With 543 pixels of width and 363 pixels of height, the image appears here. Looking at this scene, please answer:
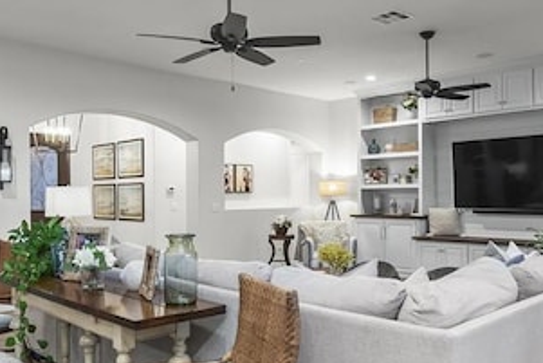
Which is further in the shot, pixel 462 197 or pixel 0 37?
pixel 462 197

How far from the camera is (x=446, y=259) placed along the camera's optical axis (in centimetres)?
726

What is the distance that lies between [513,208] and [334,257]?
3.37 m

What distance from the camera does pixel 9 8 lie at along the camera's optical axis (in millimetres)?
4846

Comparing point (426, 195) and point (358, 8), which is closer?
point (358, 8)

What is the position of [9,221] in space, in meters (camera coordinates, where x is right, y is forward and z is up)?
(-2.62, 5.75, -0.41)

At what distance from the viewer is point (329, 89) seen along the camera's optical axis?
8.35m

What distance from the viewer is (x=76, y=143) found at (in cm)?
986

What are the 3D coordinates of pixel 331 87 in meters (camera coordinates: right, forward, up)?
(0.85, 8.22, 1.31)

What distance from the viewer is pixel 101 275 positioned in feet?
9.58

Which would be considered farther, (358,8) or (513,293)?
(358,8)

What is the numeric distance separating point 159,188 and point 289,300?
22.3 ft

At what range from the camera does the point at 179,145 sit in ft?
26.4

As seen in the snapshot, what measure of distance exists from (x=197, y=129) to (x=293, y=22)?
8.54 feet

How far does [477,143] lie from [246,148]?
139 inches

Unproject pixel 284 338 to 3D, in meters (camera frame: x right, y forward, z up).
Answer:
(0.04, 1.80, -0.50)

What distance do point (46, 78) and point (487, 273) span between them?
517 cm

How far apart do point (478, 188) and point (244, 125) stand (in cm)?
322

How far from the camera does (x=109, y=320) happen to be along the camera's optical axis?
7.43 ft

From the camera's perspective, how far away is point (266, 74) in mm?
7430

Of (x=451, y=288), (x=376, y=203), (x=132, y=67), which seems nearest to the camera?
(x=451, y=288)

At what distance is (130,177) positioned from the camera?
8924 millimetres

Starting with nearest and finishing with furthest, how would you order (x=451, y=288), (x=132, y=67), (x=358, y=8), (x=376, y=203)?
(x=451, y=288) → (x=358, y=8) → (x=132, y=67) → (x=376, y=203)
